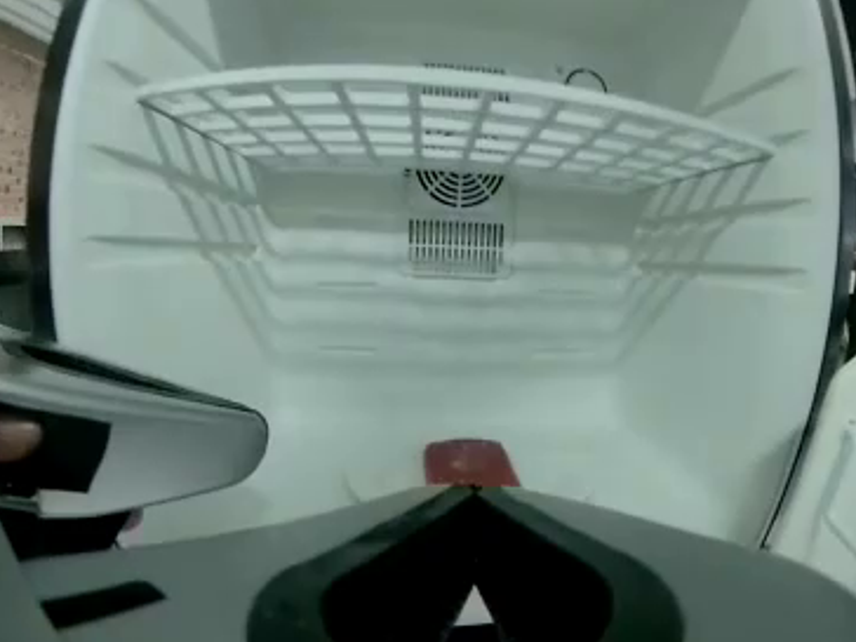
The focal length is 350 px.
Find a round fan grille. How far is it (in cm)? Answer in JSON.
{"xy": [459, 189], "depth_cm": 29.8}
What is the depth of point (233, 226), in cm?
23.5
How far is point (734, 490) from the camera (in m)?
0.188
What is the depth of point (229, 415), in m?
0.098
